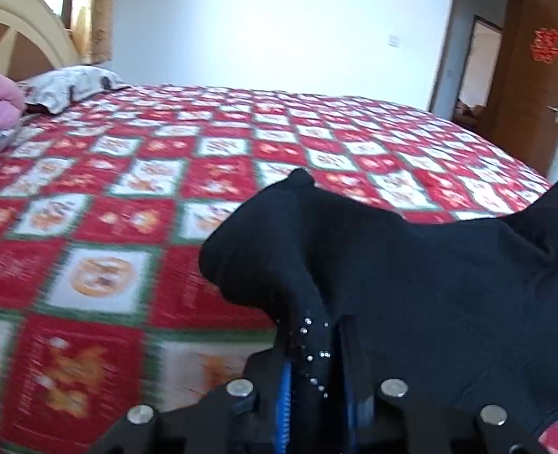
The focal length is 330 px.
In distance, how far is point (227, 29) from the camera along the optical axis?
1964mm

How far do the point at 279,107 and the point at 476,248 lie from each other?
87.3cm

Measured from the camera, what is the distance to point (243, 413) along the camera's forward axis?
2.67 inches

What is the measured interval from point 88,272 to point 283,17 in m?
2.309

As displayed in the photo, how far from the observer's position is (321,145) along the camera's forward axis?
0.653 metres

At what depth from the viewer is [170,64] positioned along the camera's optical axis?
2.031 metres

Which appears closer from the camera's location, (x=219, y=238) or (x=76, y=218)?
(x=219, y=238)

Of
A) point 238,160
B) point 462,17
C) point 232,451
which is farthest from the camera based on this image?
point 462,17

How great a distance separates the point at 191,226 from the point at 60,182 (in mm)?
228

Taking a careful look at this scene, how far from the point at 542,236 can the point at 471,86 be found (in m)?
4.856

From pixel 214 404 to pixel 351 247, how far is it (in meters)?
0.083

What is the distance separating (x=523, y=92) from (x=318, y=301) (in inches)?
123.95

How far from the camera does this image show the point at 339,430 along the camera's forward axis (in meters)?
0.086

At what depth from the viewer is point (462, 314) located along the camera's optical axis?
0.124m

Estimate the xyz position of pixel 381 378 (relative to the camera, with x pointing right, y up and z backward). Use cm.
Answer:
(2.6, -3.9, -7.5)

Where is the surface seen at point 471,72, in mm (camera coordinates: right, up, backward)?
(2675, 2271, -3716)

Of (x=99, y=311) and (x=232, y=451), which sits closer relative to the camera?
(x=232, y=451)

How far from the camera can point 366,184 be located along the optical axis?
497 mm

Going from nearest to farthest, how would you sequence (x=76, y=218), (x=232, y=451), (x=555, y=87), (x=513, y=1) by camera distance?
1. (x=232, y=451)
2. (x=76, y=218)
3. (x=555, y=87)
4. (x=513, y=1)

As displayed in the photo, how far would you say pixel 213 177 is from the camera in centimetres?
42.9

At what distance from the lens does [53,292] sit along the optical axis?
0.206 metres

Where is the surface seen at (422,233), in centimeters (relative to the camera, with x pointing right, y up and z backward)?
(6.8, -0.3, -14.5)

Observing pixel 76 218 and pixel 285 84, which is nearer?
pixel 76 218
